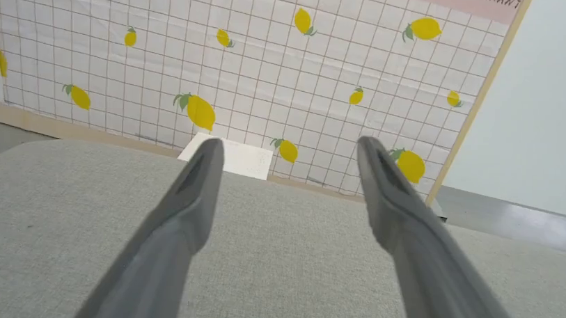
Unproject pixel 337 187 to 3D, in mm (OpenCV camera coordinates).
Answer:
(156, 79, 1004)

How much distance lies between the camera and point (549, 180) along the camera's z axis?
1.145m

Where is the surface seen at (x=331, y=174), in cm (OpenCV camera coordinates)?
(13.9, 4.1, 98.7)

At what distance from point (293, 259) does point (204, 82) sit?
66.6 centimetres

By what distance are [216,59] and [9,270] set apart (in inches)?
27.03

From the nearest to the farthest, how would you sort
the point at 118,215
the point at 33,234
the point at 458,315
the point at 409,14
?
the point at 458,315, the point at 33,234, the point at 118,215, the point at 409,14

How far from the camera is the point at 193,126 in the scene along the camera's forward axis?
3.123 feet

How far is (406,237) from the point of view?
3.35 inches

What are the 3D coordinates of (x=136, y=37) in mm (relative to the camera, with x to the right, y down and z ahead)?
(-377, -313, 837)

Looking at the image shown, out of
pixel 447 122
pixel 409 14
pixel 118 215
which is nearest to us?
pixel 118 215

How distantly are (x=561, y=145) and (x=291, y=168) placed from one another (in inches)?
34.40

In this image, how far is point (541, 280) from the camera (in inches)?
15.33

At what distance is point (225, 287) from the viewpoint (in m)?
0.286

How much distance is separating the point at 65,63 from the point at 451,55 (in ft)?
3.296

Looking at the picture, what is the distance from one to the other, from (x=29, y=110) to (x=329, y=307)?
1082 millimetres

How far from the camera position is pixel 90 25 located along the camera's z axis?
0.832m

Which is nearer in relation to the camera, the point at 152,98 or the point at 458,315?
the point at 458,315

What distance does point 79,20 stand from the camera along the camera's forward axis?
0.827m

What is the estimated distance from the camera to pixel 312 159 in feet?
3.175

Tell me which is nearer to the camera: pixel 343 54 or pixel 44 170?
pixel 44 170

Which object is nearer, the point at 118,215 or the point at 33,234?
the point at 33,234

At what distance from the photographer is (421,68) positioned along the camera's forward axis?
0.824 m

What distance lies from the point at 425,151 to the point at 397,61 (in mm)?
263
